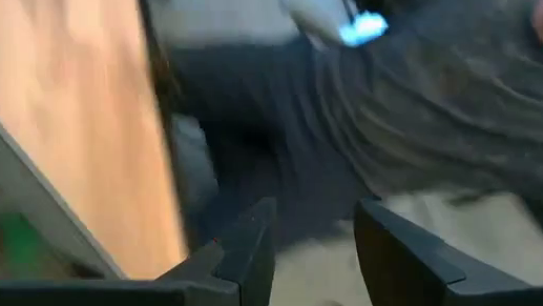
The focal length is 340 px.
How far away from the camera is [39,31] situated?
415mm

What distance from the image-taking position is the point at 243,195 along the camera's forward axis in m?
0.671

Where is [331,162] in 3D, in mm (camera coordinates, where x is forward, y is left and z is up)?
(703, -124, -19)

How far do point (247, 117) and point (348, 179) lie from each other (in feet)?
0.807

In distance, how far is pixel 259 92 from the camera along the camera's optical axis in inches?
27.78

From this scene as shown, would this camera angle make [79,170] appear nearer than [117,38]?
Yes

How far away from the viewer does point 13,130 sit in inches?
14.29

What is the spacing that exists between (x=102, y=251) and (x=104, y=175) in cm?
8.9

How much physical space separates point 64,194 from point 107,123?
0.332 ft

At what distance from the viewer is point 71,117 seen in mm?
405

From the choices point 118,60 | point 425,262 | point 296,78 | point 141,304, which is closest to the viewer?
point 141,304

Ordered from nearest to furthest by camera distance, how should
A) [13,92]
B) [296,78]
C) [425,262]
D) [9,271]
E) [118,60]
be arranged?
[425,262], [9,271], [13,92], [118,60], [296,78]

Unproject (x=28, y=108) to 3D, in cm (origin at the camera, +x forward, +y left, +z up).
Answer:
(38.0, 27.2, 5.0)

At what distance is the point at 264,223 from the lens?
85 millimetres

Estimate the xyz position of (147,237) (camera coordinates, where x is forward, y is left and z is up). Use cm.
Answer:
(41.1, 15.0, -10.2)

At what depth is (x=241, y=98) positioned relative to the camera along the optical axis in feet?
2.313

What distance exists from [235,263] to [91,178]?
0.388 metres

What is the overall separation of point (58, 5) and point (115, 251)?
0.325m

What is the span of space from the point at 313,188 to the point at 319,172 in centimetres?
3.5

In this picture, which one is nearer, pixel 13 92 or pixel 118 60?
pixel 13 92

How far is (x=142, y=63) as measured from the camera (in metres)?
0.487

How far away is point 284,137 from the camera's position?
70.8 cm

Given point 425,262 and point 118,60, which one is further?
point 118,60
